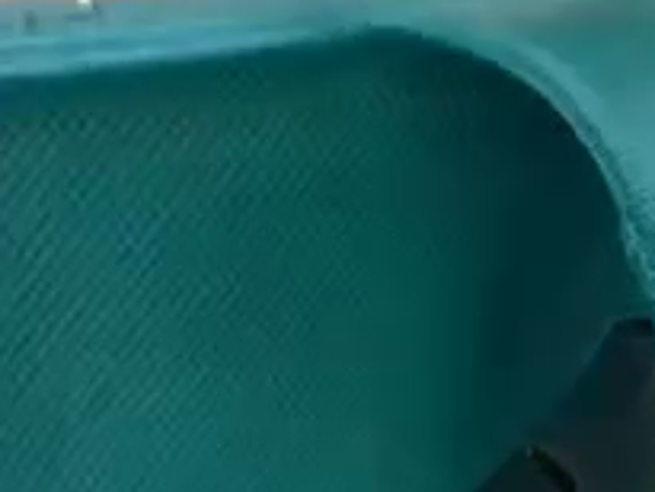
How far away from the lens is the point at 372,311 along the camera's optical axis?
14.2 cm

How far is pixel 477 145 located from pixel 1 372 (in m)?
0.06

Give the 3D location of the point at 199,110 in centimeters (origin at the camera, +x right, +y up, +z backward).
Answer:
(-1.4, 1.6, -12.7)

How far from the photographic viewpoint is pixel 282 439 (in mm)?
146

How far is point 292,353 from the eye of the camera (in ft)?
0.47

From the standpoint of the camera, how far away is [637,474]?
69 mm

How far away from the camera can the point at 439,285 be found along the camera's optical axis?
14.1 centimetres

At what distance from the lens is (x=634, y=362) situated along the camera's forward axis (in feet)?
0.29

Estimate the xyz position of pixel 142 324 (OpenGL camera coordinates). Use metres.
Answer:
(-0.021, -0.009, -0.136)

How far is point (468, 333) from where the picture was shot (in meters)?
0.14

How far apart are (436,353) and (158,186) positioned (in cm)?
4.3

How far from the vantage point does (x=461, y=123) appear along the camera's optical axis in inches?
5.16

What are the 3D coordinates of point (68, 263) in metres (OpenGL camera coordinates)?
(-0.029, -0.002, -0.132)

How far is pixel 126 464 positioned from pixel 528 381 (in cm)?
5.2

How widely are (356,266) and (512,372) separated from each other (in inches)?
1.03

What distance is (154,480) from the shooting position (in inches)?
5.65

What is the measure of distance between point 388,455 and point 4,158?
6.3 centimetres
